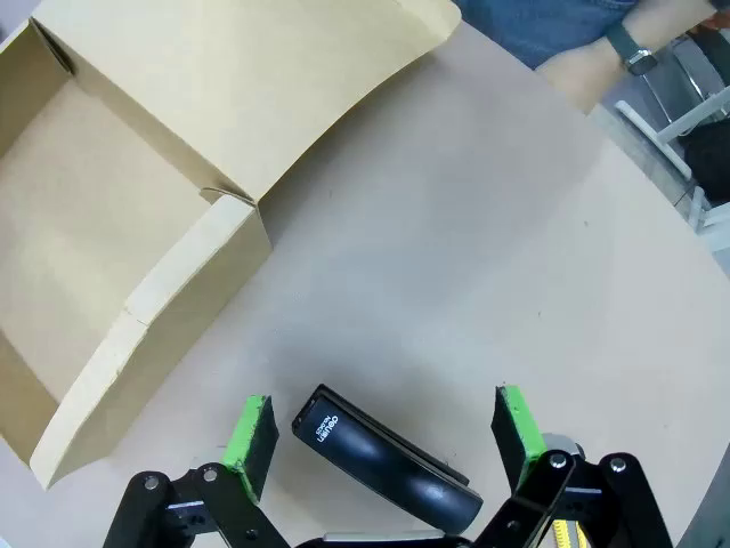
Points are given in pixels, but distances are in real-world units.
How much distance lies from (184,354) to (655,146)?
6.094 ft

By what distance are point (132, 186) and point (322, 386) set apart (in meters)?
0.190

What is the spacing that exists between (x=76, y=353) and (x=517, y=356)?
30.5cm

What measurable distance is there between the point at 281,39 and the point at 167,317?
157 millimetres

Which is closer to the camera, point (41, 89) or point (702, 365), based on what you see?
point (41, 89)

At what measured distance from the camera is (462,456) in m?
0.254

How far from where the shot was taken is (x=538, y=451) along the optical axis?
98mm

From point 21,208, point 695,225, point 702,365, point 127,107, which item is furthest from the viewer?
point 695,225

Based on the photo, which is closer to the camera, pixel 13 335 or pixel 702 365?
pixel 13 335

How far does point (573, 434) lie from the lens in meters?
0.266

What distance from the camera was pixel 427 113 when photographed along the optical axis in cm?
28.8

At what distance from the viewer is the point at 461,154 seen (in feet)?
0.940

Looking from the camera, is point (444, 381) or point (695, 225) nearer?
point (444, 381)

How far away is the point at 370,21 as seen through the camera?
21.2cm

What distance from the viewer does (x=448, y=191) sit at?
28.0 centimetres

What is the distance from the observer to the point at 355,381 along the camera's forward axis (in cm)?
25.3

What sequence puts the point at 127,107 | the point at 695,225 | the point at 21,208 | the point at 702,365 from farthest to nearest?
1. the point at 695,225
2. the point at 702,365
3. the point at 21,208
4. the point at 127,107

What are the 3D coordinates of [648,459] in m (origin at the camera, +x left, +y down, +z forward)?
(-0.242, 0.150, 0.271)

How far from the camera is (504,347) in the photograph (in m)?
0.269

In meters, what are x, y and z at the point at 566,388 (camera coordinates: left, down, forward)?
(-0.147, 0.077, 0.270)

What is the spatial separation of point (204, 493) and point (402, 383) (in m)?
0.182

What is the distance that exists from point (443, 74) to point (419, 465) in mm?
281

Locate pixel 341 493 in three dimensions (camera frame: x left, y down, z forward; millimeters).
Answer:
(15, 135, 241)
